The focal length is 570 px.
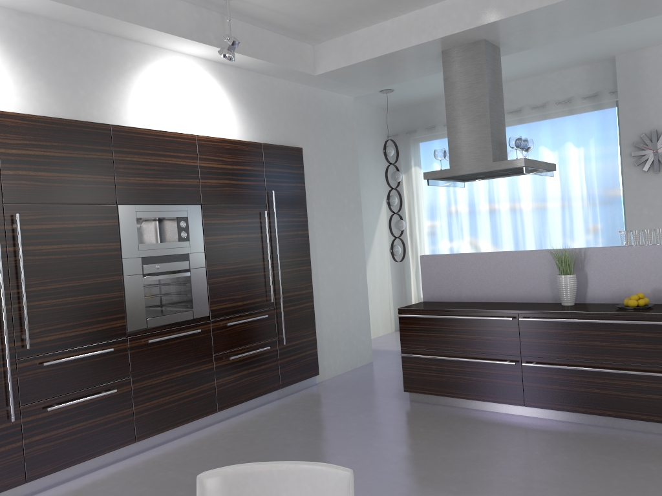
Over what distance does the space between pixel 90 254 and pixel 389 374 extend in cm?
347

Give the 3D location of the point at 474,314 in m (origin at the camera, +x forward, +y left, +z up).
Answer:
(4.73, -1.18, -0.55)

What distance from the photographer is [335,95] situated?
6607mm

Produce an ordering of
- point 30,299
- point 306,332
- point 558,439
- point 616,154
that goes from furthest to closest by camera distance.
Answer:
point 616,154
point 306,332
point 558,439
point 30,299

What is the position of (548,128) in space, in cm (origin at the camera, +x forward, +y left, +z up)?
(757, -287, 158)

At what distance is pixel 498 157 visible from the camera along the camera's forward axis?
5234mm

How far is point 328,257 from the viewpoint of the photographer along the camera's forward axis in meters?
6.37

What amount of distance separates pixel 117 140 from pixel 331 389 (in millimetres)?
3140

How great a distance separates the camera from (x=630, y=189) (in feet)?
22.9

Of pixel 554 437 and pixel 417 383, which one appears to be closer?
pixel 554 437

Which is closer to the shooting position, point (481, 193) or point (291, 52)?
point (291, 52)

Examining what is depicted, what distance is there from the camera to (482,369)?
4.72m

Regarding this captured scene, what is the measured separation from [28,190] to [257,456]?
241 cm

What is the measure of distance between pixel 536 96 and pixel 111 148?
5.76 meters

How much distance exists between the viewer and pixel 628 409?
4.06 metres

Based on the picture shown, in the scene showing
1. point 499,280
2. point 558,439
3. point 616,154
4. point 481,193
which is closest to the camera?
point 558,439

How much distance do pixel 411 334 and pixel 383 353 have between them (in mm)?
2340

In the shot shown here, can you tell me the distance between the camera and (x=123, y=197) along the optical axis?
14.2 feet

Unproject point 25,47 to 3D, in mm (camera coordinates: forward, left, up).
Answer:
(3867, 2060, 1354)

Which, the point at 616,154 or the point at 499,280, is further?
the point at 616,154

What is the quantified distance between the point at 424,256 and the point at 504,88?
3.72 m

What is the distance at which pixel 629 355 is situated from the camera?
4.03 m

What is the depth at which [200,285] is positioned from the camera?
486 cm
